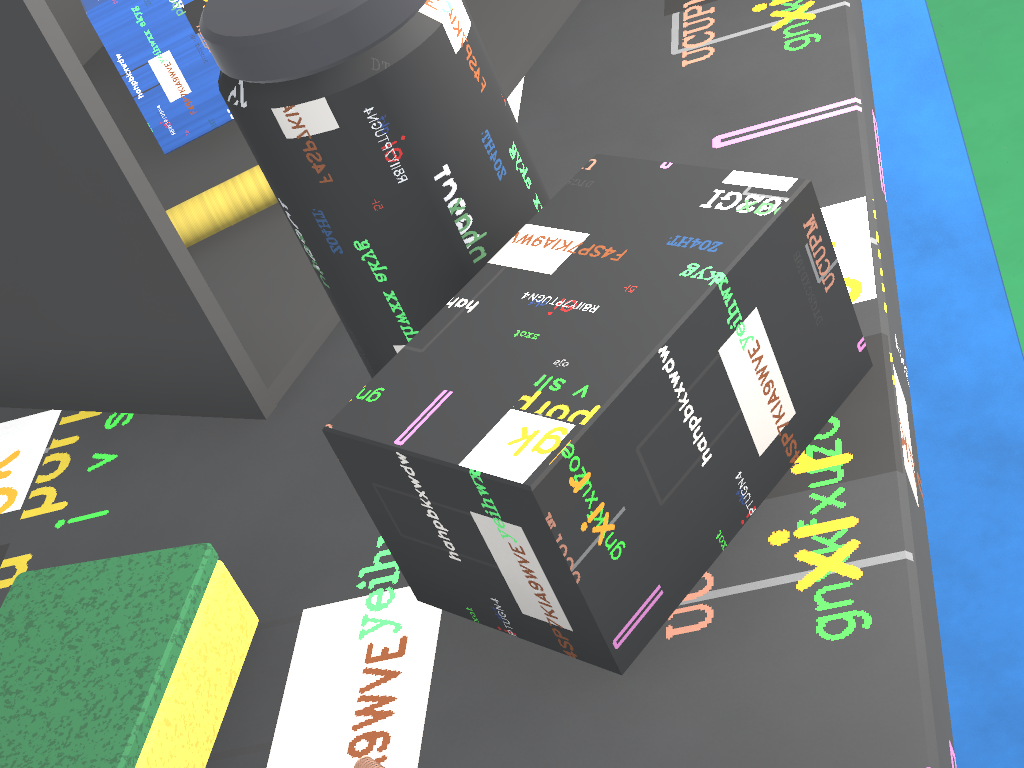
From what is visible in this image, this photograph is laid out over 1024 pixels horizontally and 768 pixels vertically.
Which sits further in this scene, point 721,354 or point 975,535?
point 975,535

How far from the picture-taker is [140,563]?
546mm

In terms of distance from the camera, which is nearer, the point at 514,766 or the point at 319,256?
the point at 514,766

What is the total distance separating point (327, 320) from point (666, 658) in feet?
0.741

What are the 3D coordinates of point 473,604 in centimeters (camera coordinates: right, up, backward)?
(-1.0, -5.9, -51.8)

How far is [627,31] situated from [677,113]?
77mm

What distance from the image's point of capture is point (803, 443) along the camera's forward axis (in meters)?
0.529

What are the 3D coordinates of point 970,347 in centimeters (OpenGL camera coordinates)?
(30.1, 2.4, -127.0)

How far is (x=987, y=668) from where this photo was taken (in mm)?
1455

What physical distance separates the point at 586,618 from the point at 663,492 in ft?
0.123

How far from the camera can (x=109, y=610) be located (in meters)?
0.535

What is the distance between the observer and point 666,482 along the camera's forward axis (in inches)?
19.24

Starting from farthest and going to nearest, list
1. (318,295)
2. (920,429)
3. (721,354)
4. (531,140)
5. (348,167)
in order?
(920,429) → (531,140) → (318,295) → (348,167) → (721,354)

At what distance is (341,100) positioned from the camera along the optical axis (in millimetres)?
517

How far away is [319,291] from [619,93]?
0.140 metres

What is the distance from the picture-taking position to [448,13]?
528 millimetres

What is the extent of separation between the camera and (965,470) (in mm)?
1336
